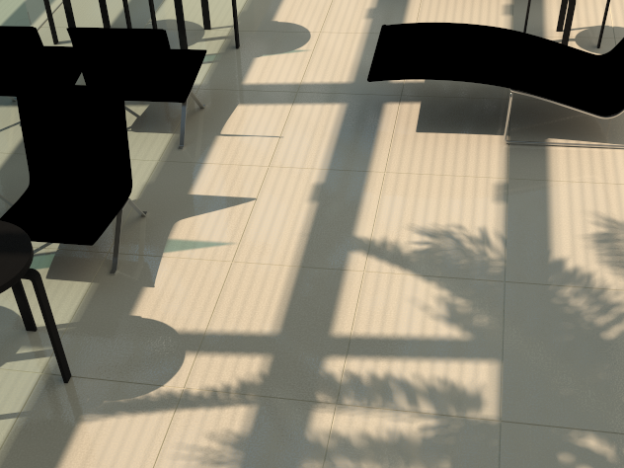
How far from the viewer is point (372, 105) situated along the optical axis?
7.03 meters

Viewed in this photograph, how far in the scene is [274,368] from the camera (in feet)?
15.1

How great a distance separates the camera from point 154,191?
6.13 meters

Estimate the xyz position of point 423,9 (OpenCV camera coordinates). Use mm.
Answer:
(987, -1972, 8491)

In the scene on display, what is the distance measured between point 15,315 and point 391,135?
3.05 meters

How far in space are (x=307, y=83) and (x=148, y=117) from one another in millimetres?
1321

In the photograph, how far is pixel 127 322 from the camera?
16.3 ft

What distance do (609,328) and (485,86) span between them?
291 centimetres

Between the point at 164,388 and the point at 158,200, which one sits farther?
the point at 158,200

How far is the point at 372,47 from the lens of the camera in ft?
25.8

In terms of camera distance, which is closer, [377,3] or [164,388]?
[164,388]

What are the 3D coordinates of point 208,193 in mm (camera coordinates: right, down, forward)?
(-712, -274, 6085)

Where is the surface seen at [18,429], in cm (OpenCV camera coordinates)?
(-152, 99, 427)

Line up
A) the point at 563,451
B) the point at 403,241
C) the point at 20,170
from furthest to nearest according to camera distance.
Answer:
1. the point at 20,170
2. the point at 403,241
3. the point at 563,451

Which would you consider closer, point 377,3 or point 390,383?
point 390,383

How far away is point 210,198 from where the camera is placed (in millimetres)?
6022

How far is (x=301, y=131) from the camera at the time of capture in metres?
6.74

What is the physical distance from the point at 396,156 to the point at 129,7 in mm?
3790

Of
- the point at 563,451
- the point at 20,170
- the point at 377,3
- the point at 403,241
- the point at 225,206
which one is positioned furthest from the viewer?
the point at 377,3

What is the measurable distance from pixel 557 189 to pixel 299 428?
8.84 ft

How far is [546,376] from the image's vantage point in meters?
4.51

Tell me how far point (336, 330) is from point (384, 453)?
95 centimetres

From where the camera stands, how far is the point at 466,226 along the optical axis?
222 inches
